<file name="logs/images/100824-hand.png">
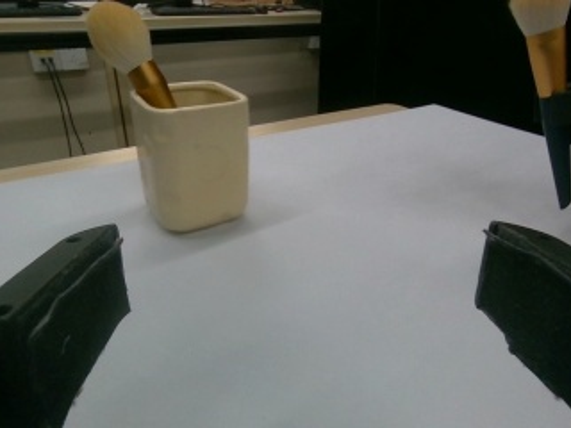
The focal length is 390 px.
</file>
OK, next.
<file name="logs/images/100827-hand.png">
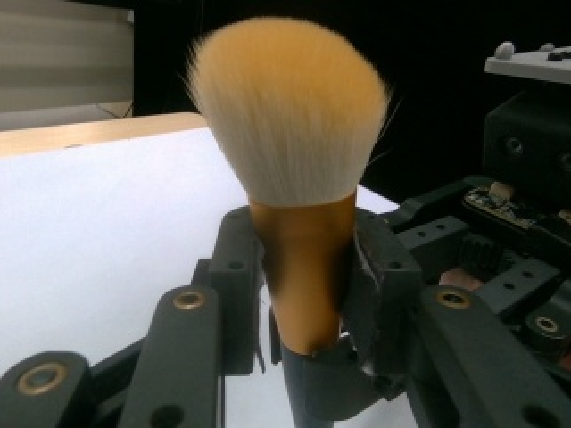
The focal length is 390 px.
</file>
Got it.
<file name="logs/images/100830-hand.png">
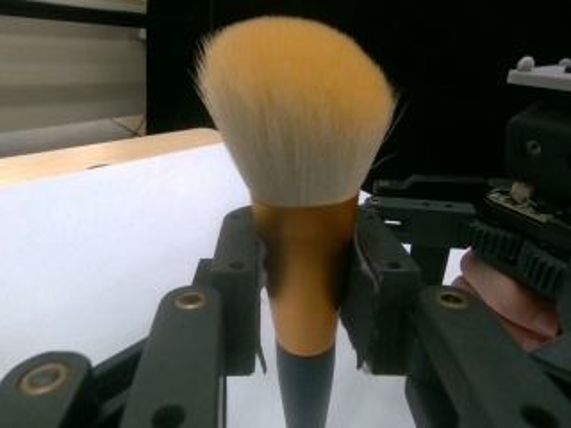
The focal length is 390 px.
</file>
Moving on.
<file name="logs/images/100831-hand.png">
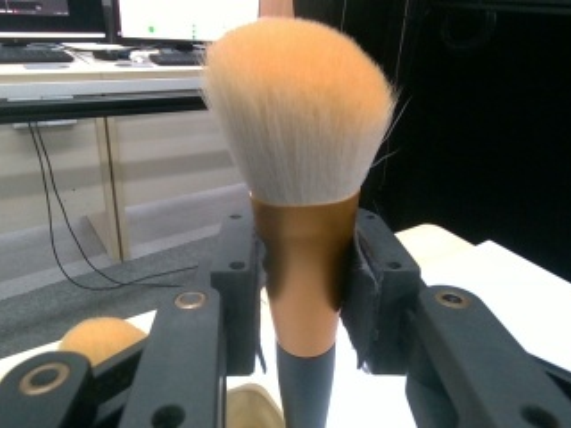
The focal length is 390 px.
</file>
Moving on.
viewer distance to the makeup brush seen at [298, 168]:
7.6cm
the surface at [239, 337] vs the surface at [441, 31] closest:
The surface at [239, 337]
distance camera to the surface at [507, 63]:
119.4cm
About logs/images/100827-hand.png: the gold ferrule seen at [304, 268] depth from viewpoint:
8.6cm
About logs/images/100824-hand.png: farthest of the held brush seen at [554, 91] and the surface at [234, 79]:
The surface at [234, 79]
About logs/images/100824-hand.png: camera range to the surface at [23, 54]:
117.5cm
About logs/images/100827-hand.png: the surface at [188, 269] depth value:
29.3cm
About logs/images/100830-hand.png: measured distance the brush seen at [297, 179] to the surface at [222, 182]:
40.1cm
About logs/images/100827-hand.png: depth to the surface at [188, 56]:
133.3cm
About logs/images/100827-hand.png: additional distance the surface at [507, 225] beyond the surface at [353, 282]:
5.8cm
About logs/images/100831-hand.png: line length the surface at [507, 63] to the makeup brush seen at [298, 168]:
137.3cm
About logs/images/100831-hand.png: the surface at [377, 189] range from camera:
162.6cm
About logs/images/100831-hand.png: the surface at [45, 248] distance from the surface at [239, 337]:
162.9cm
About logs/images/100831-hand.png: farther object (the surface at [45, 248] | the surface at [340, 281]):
The surface at [45, 248]
